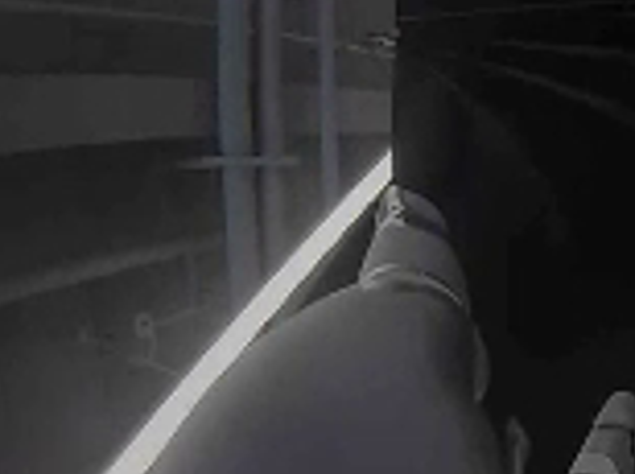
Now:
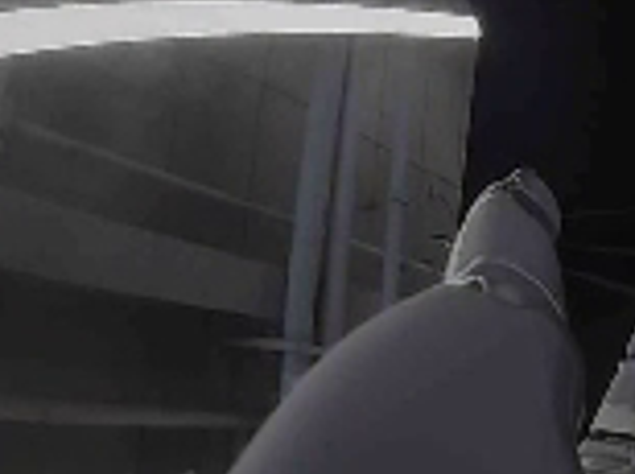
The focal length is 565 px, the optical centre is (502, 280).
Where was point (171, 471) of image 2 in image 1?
[126, 314]
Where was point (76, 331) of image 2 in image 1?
[6, 202]
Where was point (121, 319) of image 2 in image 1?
[50, 173]
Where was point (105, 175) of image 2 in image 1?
[9, 27]
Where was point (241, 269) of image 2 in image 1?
[167, 90]
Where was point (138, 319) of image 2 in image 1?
[67, 168]
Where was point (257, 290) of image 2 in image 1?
[188, 108]
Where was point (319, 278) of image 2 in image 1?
[251, 80]
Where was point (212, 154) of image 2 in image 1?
out of view
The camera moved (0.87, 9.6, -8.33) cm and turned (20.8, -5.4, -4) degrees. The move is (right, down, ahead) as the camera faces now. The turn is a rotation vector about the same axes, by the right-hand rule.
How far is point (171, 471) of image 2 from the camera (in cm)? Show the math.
Match in image 1: (126, 314)
Lens distortion: too large to triangulate
Depth by eye ≈ 209.4 cm
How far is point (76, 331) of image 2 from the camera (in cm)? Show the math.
Match in image 1: (6, 202)
Lens distortion: too large to triangulate
Depth by eye ≈ 178.4 cm
